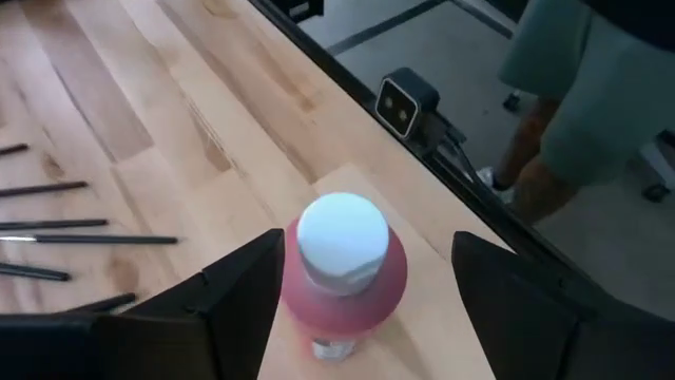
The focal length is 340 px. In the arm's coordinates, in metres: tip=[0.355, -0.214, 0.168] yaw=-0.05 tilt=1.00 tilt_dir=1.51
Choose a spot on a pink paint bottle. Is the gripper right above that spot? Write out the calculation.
Pink paint bottle: at (345, 267)
Going straight down, the gripper lands at: (371, 252)
Gap right in the picture ~ -0.009 m
Gap up in the picture ~ -0.009 m
Picture right, in the arm's axes = (cos(yaw), sin(yaw)) = (cos(-0.05), sin(-0.05)) = (0.999, -0.050)
Picture up, in the arm's axes = (-sin(yaw), cos(yaw)) = (0.050, 0.999)
Move = gap right * picture right + gap up * picture up = -0.009 * (0.999, -0.050) + (-0.009) * (0.050, 0.999) = (-0.009, -0.009) m
New position = tip + move = (0.355, -0.214) + (-0.009, -0.009) = (0.346, -0.223) m
Distance to move = sqrt((-0.009)**2 + (-0.009)**2) = 0.013 m
Lined up (within 0.02 m)? 0.013 < 0.02, so yes
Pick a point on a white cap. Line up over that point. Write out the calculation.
White cap: at (343, 227)
Going straight down, the gripper lands at: (371, 252)
Gap right in the picture ~ -0.009 m
Gap up in the picture ~ 0.003 m
Picture right, in the arm's axes = (cos(yaw), sin(yaw)) = (cos(-0.05), sin(-0.05)) = (0.999, -0.050)
Picture up, in the arm's axes = (-sin(yaw), cos(yaw)) = (0.050, 0.999)
Move = gap right * picture right + gap up * picture up = -0.009 * (0.999, -0.050) + 0.003 * (0.050, 0.999) = (-0.009, 0.003) m
New position = tip + move = (0.355, -0.214) + (-0.009, 0.003) = (0.346, -0.211) m
Distance to move = sqrt((-0.009)**2 + 0.003**2) = 0.009 m
Lined up to begin with (within 0.02 m)? 0.009 < 0.02, so yes
